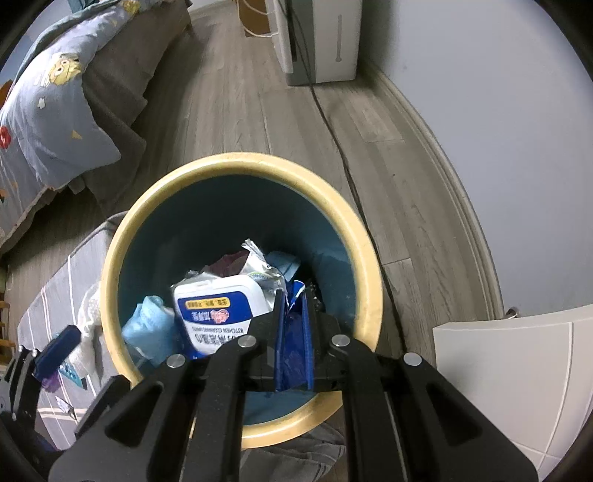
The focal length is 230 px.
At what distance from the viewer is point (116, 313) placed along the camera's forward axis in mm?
167

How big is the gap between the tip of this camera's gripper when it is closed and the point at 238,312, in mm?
37

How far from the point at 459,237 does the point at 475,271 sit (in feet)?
0.28

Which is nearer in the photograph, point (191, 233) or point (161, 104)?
point (191, 233)

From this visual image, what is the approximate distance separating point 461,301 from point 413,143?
0.41m

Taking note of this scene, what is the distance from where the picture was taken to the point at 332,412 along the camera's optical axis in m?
0.12

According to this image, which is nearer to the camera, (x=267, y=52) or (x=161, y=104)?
(x=161, y=104)

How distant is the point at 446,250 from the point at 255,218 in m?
0.41

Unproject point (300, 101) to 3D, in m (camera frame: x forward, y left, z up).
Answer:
(0.583, -0.021, 0.418)

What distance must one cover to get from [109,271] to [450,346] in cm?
49.7

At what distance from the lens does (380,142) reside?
0.51 m

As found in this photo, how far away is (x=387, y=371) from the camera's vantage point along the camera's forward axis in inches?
2.66

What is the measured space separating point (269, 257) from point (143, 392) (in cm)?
31.7

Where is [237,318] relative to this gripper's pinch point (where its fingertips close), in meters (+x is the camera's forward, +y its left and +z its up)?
(0.007, 0.037, -0.011)

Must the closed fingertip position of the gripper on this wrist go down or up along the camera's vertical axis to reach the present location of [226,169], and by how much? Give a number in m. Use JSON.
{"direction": "up", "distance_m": 0.105}

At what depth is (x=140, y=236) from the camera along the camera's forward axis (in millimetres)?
201

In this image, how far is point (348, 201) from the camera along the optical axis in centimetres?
46.8

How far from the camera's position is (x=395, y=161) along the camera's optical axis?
1.615 feet

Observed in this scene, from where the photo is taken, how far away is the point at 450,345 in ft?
0.97

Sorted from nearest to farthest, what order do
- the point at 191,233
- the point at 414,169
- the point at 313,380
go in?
the point at 313,380
the point at 191,233
the point at 414,169

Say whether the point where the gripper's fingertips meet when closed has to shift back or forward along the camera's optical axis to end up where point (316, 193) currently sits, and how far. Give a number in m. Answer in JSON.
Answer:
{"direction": "forward", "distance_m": 0.050}

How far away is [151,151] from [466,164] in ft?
2.77

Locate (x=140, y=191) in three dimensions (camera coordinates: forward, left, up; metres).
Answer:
(0.529, 0.432, 0.146)

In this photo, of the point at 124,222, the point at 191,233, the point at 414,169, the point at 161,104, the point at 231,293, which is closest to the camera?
the point at 231,293

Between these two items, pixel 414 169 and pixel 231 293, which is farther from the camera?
pixel 414 169

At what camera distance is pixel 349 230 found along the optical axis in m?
0.17

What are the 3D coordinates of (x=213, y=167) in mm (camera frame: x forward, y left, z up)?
(198, 76, 72)
